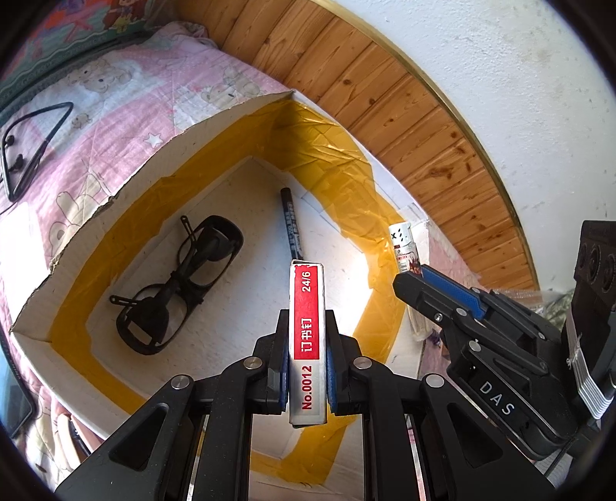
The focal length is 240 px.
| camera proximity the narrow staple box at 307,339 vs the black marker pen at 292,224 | narrow staple box |
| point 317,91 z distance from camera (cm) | 41.9 |
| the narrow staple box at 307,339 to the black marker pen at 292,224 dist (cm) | 20.4 |
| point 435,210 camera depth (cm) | 55.8 |
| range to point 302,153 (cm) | 26.8 |
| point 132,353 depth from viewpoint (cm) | 14.8 |
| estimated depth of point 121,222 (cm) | 11.4 |
